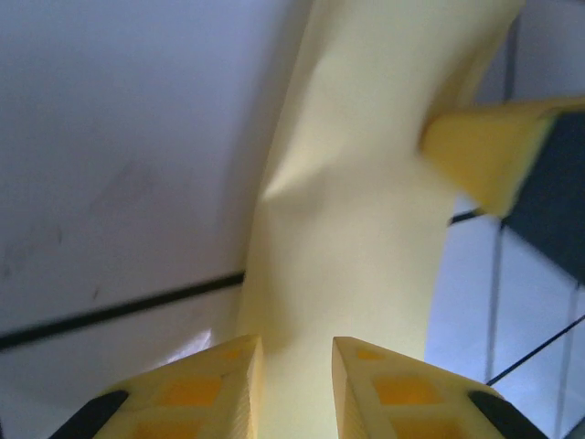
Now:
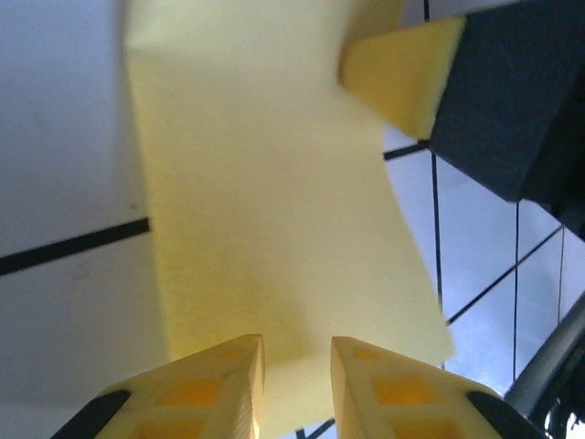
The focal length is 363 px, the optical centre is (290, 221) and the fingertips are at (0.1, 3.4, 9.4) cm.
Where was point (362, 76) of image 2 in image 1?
[443, 146]
